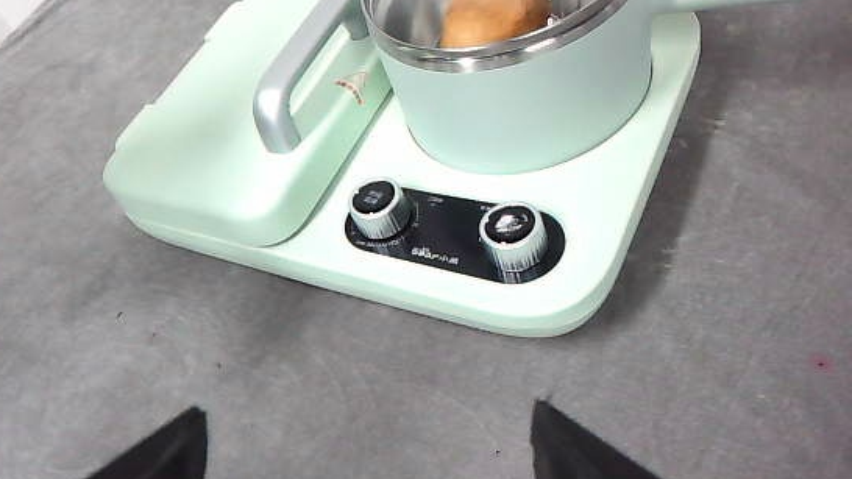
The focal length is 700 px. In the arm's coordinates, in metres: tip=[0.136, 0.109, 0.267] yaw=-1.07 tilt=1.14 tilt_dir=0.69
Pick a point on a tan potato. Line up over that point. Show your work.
Tan potato: pixel (493, 2)
Where the gripper would land: below the image
Offset right in the image: about 0.033 m
Offset up in the image: about 0.300 m
Image right, in the arm's axes = (cos(yaw), sin(yaw)) = (cos(-1.07), sin(-1.07)) = (0.480, -0.877)
Image up, in the arm's axes = (-sin(yaw), cos(yaw)) = (0.877, 0.480)
Move = offset right * image right + offset up * image up = 0.033 * (0.480, -0.877) + 0.300 * (0.877, 0.480) = (0.279, 0.115) m
New position = tip + move = (0.136, 0.109) + (0.279, 0.115) = (0.415, 0.224) m
Length of the move = sqrt(0.279^2 + 0.115^2) = 0.302 m
Lined up before moving (within 0.02 m)? 0.302 >= 0.02, so no
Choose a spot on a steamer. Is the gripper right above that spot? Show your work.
Steamer: pixel (525, 92)
Where the gripper would land: below the image
Offset right in the image: about 0.038 m
Offset up in the image: about 0.248 m
Image right, in the arm's axes = (cos(yaw), sin(yaw)) = (cos(-1.07), sin(-1.07)) = (0.480, -0.877)
Image up, in the arm's axes = (-sin(yaw), cos(yaw)) = (0.877, 0.480)
Move = offset right * image right + offset up * image up = 0.038 * (0.480, -0.877) + 0.248 * (0.877, 0.480) = (0.236, 0.086) m
New position = tip + move = (0.136, 0.109) + (0.236, 0.086) = (0.372, 0.195) m
Length of the move = sqrt(0.236^2 + 0.086^2) = 0.251 m
Lined up (within 0.02 m)? 0.251 >= 0.02, so no
